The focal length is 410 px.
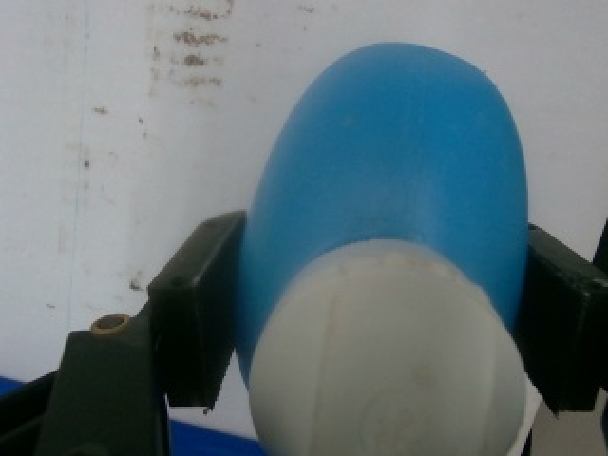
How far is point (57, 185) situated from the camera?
9.74 inches

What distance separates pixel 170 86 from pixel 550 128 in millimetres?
206

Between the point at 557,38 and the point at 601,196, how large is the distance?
0.286 ft

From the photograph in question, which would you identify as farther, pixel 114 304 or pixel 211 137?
pixel 114 304

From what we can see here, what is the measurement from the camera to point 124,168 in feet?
0.791

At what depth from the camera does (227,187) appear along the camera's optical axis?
0.237 metres

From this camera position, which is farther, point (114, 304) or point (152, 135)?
point (114, 304)

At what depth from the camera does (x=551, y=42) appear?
0.669 feet

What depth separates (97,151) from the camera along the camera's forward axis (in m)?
0.241

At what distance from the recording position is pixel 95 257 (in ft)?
0.835

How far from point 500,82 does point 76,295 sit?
27.5cm

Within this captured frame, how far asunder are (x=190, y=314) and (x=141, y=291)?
201mm

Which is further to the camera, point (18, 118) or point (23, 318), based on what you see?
point (23, 318)

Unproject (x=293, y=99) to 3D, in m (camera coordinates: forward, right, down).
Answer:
(0.223, -0.005, -0.069)

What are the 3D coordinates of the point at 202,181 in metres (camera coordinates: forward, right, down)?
(0.238, -0.057, -0.026)

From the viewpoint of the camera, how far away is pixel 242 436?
0.882 feet

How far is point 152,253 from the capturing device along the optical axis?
9.84 inches

